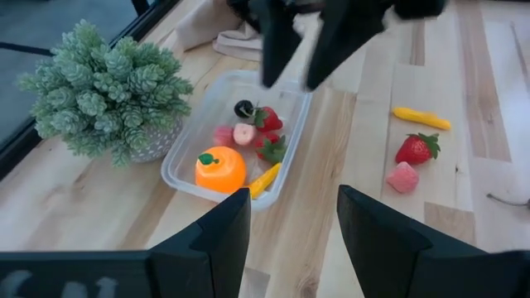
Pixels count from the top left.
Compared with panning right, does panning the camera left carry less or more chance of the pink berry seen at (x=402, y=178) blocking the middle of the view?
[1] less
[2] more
1
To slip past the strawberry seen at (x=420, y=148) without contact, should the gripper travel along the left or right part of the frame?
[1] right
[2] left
2
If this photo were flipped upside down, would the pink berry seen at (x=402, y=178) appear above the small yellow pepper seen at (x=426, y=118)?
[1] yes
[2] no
1
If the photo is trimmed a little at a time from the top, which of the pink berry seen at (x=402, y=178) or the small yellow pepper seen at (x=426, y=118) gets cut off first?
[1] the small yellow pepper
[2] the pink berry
1
